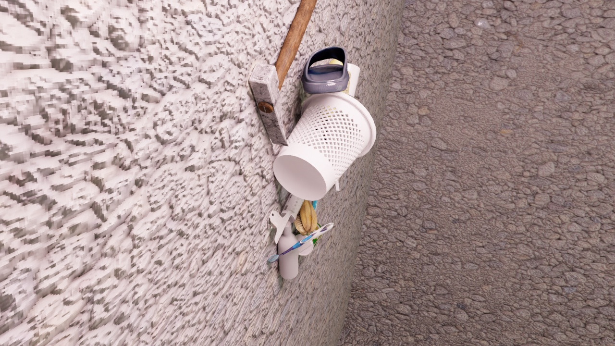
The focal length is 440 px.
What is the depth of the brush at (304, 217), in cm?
117.3
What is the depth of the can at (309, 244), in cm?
132.4
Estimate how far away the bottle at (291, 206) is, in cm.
114.1
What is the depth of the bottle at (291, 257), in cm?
115.4
